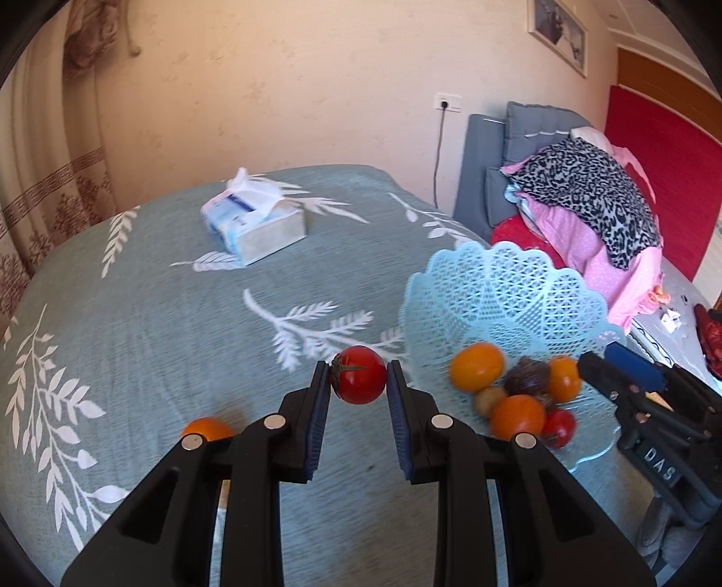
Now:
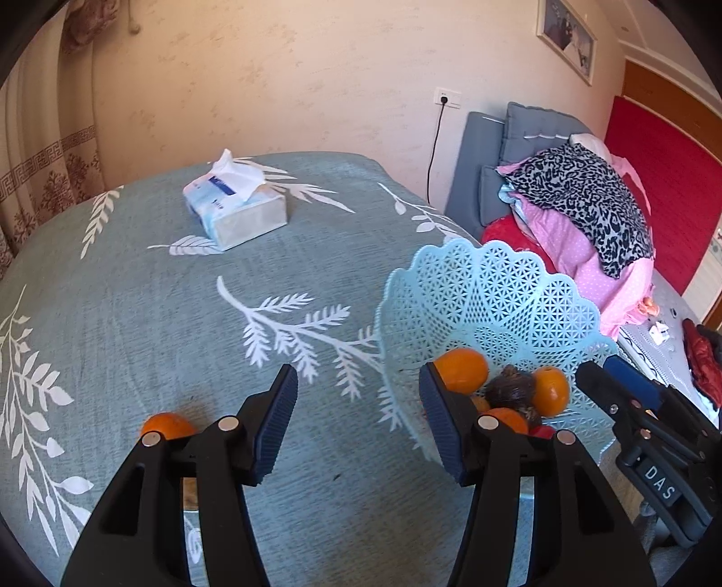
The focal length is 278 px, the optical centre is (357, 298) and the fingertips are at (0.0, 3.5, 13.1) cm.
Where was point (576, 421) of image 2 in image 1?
[590, 405]
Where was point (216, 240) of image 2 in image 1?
[239, 255]
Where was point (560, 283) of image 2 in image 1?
[567, 277]
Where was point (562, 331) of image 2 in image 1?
[572, 322]
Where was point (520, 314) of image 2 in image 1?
[531, 309]
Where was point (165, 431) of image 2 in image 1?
[207, 433]
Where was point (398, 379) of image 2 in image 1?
[423, 374]
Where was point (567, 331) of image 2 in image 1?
[577, 322]
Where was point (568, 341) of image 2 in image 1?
[578, 332]
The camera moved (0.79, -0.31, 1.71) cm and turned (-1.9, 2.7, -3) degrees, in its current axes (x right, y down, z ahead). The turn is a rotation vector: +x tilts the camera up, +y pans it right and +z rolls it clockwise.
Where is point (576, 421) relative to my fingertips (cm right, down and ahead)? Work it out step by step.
In image 1: (590, 405)
Lens distortion: too large to triangulate
Depth by eye ≈ 15.2 cm
Right of the camera ≈ 17.2 cm
Down from the camera ≈ 9.7 cm
Offset = (right, down, depth) - fingertips = (17.2, 9.7, 15.2) - (0.0, 3.5, 13.1) = (17.2, 6.2, 2.1) cm
Is that point where the fingertips would close? no
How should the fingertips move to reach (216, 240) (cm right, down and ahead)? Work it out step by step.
In image 1: (239, 255)
Lens distortion: too large to triangulate
Depth by eye ≈ 26.4 cm
Right of the camera ≈ -15.0 cm
Down from the camera ≈ -6.2 cm
Offset = (right, down, depth) - fingertips = (-15.0, -6.2, 26.4) - (0.0, 3.5, 13.1) = (-15.0, -9.7, 13.3) cm
Is that point where the fingertips would close? no
